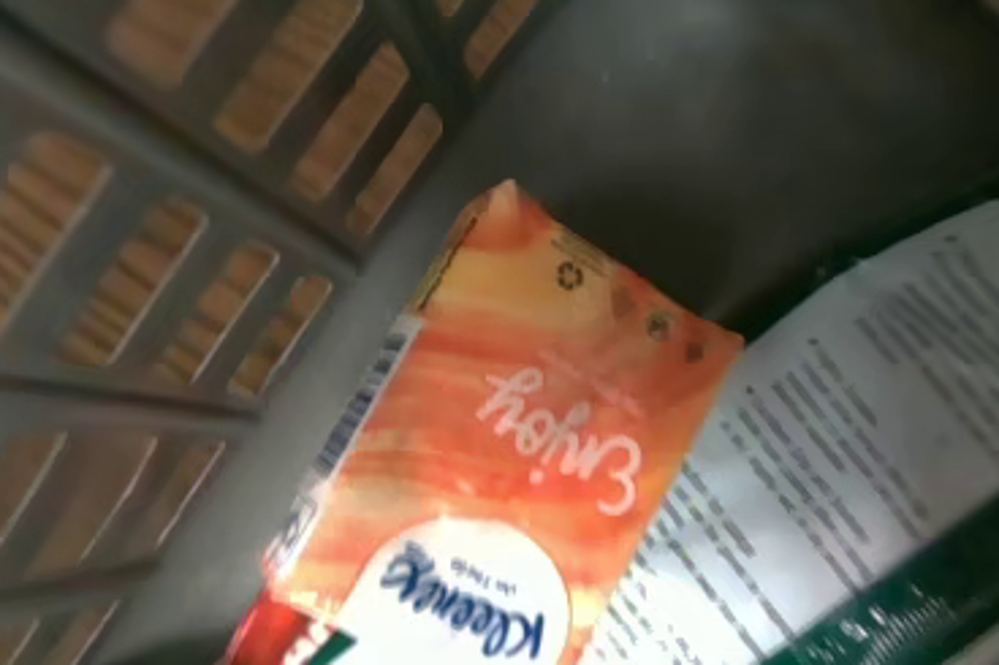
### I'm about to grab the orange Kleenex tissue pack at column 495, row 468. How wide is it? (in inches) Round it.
Close to 2 inches.

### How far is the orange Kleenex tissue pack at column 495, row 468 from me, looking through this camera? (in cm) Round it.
Its depth is about 14 centimeters.

